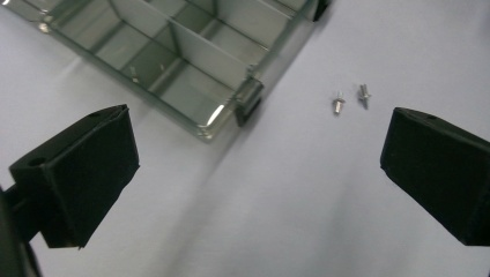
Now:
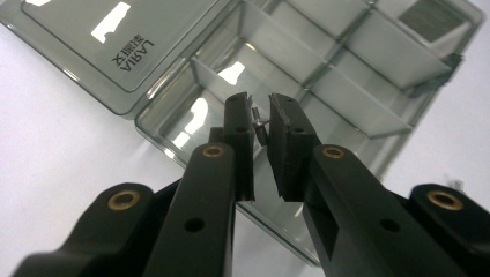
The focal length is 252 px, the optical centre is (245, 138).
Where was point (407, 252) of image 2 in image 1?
on the gripper
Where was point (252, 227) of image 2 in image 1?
[166, 132]
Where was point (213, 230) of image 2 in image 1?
on the gripper
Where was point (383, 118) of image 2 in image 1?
[272, 19]
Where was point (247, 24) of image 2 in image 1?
out of view
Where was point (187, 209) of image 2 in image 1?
on the gripper
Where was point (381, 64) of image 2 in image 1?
out of view
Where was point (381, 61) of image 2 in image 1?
out of view
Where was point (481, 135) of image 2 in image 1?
[386, 51]
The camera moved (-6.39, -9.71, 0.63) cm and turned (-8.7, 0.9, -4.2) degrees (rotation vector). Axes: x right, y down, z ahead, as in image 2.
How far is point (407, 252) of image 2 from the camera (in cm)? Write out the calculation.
Same point in image 1: it moves with the camera, so can't triangulate
Depth by eye ≈ 4.7 cm
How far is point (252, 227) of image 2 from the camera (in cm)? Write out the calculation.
Same point in image 1: (166, 132)
Lens distortion: small
With the camera's turn undone = (166, 132) rotated by (8.7, -0.9, 4.2) degrees = (162, 87)
Disparity in y = 87 - 227 = -140 px
Pixels from centre = 87 - 138 = -51 px
Depth = (focal length × move down - pixels from centre × move ahead) / disparity = (252 × (-9.71) - (-51) × 0.63) / (-140) = (-2446.92 - (-32.13)) / (-140) = -2414.79 / (-140) = 17.2 cm
